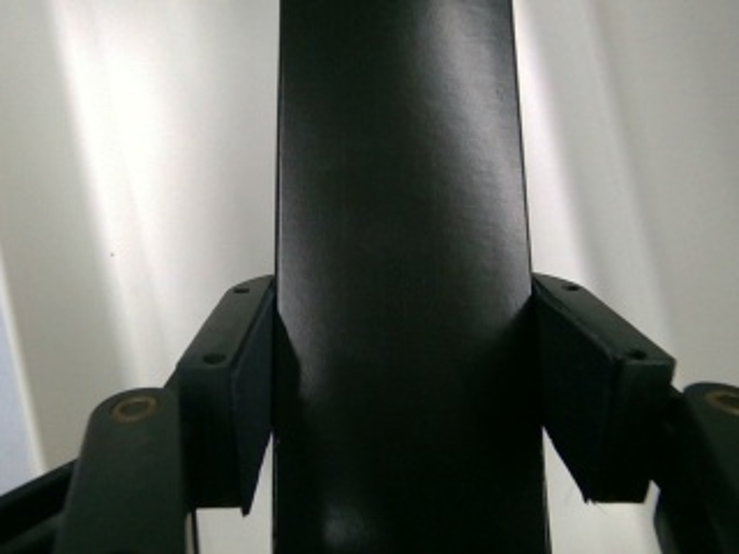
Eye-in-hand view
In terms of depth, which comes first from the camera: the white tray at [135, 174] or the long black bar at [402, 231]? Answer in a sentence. Of the white tray at [135, 174] and the long black bar at [402, 231], nearest the camera position is the long black bar.
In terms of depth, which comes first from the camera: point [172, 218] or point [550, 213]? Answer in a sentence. Of point [172, 218] and point [550, 213], nearest the camera position is point [172, 218].
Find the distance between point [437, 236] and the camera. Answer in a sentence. Seen from the camera, point [437, 236] lies at a depth of 92 mm.
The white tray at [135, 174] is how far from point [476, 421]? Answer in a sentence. The distance of point [476, 421] from the white tray at [135, 174] is about 130 mm.
